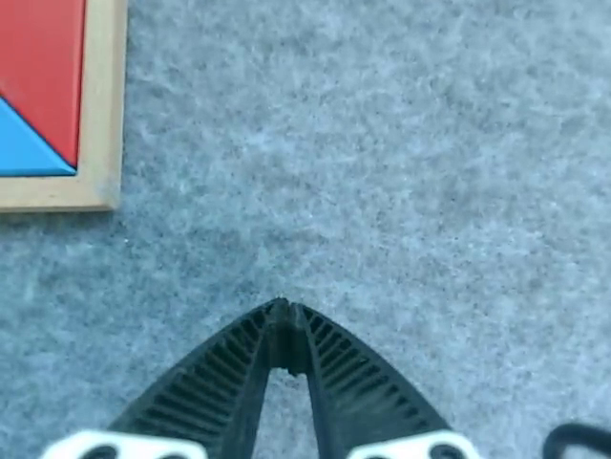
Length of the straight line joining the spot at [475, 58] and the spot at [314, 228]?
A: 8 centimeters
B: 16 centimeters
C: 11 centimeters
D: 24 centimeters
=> A
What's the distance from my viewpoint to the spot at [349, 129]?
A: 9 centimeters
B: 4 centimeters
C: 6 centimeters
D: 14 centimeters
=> D
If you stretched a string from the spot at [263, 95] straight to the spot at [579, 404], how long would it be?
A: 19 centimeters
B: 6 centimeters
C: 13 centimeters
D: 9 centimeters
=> C
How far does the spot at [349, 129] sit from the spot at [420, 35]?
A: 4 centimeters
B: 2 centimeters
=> A
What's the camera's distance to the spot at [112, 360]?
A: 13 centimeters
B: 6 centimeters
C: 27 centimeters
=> A
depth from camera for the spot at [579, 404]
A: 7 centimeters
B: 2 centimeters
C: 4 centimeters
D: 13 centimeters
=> D
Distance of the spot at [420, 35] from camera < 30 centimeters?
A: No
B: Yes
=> B
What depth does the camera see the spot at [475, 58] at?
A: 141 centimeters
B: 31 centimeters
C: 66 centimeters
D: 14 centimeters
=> D
